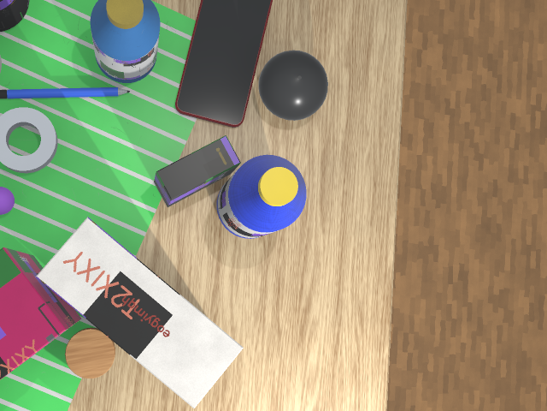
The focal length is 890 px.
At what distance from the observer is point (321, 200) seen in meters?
0.89

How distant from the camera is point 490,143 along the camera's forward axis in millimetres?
1701

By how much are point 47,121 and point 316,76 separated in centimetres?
25.5

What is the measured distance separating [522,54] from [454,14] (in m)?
0.15

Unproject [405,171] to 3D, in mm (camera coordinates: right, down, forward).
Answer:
(245, -63, 1670)

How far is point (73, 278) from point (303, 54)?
1.074ft

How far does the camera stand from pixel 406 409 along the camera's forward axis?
1632mm

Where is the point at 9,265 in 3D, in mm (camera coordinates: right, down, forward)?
(-190, 43, 639)

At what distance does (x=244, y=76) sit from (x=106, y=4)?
19.3 cm

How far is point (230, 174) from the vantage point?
2.861 ft

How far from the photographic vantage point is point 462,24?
1.71 m

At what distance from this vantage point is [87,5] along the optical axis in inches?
34.13

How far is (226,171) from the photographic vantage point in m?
0.81

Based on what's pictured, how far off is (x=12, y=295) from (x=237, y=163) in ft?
0.79

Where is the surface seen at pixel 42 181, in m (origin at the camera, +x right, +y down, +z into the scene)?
(-0.220, -0.022, 0.846)

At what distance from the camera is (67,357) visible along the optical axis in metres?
0.81

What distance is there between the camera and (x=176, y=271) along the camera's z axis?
859mm
